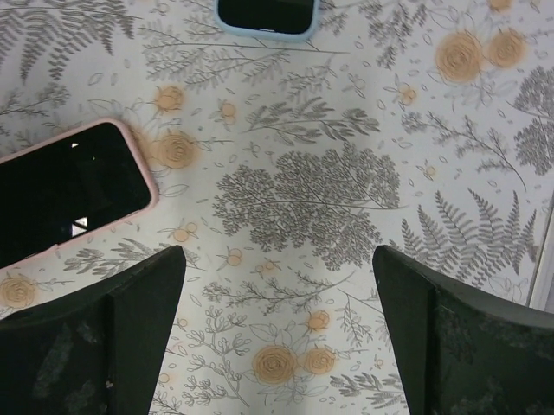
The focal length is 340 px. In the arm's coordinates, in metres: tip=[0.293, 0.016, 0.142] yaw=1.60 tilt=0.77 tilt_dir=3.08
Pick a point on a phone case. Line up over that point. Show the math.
Phone case: at (122, 127)
Where the gripper would land: (265, 217)
Gap right in the image ≈ -0.105 m
Gap up in the image ≈ 0.071 m
Image right, in the arm's axes = (cos(yaw), sin(yaw)) = (cos(1.60), sin(1.60)) = (-0.029, 1.000)
Image up, in the arm's axes = (-sin(yaw), cos(yaw)) = (-1.000, -0.029)
Move = gap right × image right + gap up × image up = -0.105 × (-0.029, 1.000) + 0.071 × (-1.000, -0.029) = (-0.068, -0.107) m
Goal = tip + move = (0.293, 0.016) + (-0.068, -0.107) = (0.225, -0.091) m
Length of the move = √((-0.068)² + (-0.107)²) = 0.127 m
Lined up already (within 0.02 m)? 0.127 ≥ 0.02, so no
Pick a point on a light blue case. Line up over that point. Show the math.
Light blue case: at (237, 30)
Where the gripper would land: (265, 217)
Gap right in the image ≈ -0.019 m
Gap up in the image ≈ 0.142 m
Image right, in the arm's axes = (cos(yaw), sin(yaw)) = (cos(1.60), sin(1.60)) = (-0.029, 1.000)
Image up, in the arm's axes = (-sin(yaw), cos(yaw)) = (-1.000, -0.029)
Move = gap right × image right + gap up × image up = -0.019 × (-0.029, 1.000) + 0.142 × (-1.000, -0.029) = (-0.141, -0.023) m
Goal = tip + move = (0.293, 0.016) + (-0.141, -0.023) = (0.152, -0.007) m
Length of the move = √((-0.141)² + (-0.023)²) = 0.143 m
Lined up already (within 0.02 m)? 0.143 ≥ 0.02, so no
